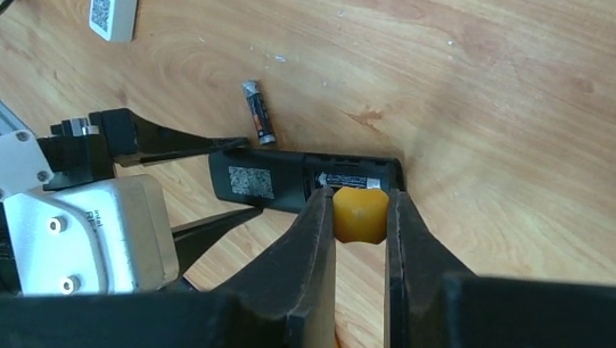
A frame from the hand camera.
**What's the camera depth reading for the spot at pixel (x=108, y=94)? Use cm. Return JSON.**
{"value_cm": 45.5}

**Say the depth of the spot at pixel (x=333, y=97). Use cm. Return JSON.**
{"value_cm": 28.1}

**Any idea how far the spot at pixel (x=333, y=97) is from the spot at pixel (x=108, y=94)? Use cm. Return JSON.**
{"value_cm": 26.1}

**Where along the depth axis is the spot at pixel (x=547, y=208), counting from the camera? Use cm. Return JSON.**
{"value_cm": 21.0}

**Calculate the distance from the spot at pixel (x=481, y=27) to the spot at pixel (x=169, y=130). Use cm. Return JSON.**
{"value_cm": 16.9}

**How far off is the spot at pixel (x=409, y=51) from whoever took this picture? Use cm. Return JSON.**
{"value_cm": 24.1}

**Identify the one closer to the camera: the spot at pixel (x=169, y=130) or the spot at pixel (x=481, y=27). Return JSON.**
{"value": "spot at pixel (x=481, y=27)"}

